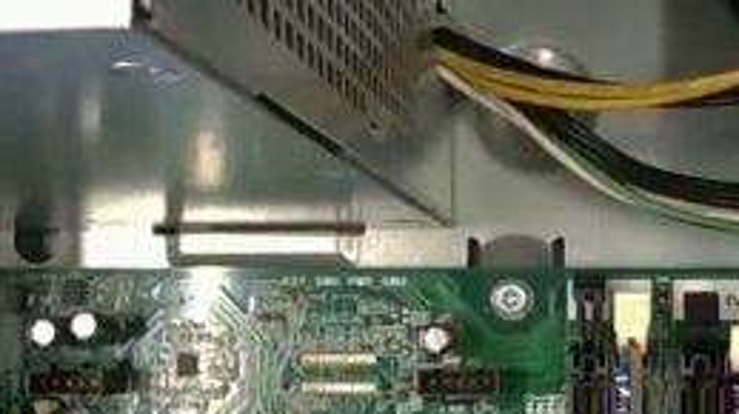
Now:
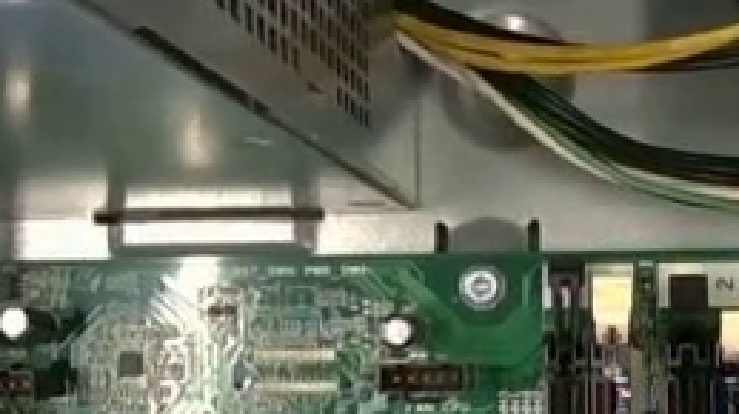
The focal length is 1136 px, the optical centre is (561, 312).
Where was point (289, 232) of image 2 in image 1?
[332, 245]
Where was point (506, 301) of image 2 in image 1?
[534, 312]
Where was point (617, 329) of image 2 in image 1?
[636, 340]
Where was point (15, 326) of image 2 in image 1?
[85, 329]
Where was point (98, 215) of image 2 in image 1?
[156, 227]
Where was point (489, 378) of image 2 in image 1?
[517, 382]
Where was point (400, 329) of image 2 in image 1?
[438, 337]
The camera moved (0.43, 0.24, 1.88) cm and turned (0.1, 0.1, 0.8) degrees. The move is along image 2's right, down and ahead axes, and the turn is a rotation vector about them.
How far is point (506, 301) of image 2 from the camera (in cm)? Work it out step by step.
Same point in image 1: (534, 312)
Lens distortion: small
Corrected for the turn = (534, 312) rotated by (-0.1, -0.1, -0.8) degrees = (532, 314)
Parallax in x = 532 - 506 = 26 px
Pixels from centre = 532 - 561 = -29 px
Depth = (focal length * move right - pixels from centre * move ahead) / parallax = (1136 * 0.43 - (-29) * 1.88) / 26 = (488.48 - (-54.52)) / 26 = 543 / 26 = 20.9 cm
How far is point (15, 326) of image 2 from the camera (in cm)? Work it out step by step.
Same point in image 1: (85, 329)
Lens distortion: small
Corrected for the turn = (85, 329) rotated by (-0.1, -0.1, -0.8) degrees = (83, 338)
Parallax in x = 83 - 15 = 68 px
Pixels from centre = 83 - 561 = -478 px
Depth = (focal length * move right - pixels from centre * move ahead) / parallax = (1136 * 0.43 - (-478) * 1.88) / 68 = (488.48 - (-898.64)) / 68 = 1387.12 / 68 = 20.4 cm
